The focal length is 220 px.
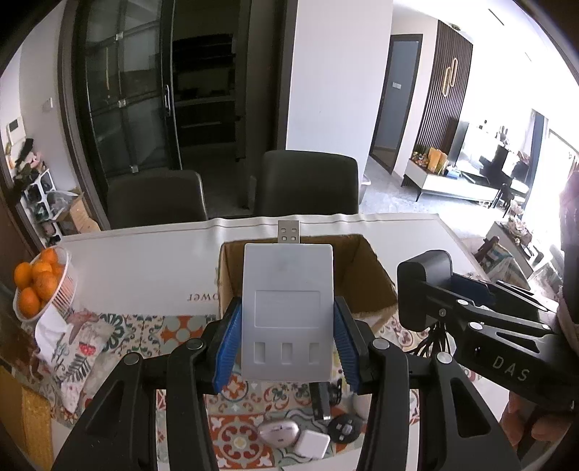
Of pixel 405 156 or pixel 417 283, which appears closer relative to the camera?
pixel 417 283

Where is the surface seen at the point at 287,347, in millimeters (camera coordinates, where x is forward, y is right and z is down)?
(105, 0, 51)

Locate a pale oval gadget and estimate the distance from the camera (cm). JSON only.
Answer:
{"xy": [278, 433], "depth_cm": 23.6}

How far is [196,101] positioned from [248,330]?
3.256m

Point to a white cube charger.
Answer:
(312,444)

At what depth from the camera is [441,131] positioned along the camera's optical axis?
203.7 centimetres

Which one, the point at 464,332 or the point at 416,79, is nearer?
the point at 464,332

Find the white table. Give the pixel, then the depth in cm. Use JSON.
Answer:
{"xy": [144, 261], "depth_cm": 48.0}

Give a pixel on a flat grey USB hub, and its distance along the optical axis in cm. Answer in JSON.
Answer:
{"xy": [287, 307], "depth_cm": 11.0}

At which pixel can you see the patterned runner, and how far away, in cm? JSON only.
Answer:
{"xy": [235, 428], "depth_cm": 25.5}

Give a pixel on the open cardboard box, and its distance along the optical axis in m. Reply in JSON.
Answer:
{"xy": [376, 286], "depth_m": 0.327}

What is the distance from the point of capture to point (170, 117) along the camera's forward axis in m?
1.089

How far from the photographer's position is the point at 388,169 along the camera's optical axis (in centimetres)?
288.3

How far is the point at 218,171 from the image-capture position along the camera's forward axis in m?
2.391

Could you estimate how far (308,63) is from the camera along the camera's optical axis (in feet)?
3.072

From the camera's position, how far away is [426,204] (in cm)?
229.9

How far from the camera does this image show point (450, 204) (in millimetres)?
2401

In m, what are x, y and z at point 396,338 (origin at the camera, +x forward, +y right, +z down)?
(0.383, 0.222, 0.187)

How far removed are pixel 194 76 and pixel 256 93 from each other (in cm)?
193.4

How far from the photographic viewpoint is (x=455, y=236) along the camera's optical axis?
2.135 feet

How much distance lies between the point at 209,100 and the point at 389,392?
327.1 centimetres

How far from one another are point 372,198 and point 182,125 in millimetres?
2729

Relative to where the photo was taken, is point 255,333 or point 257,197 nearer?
point 255,333
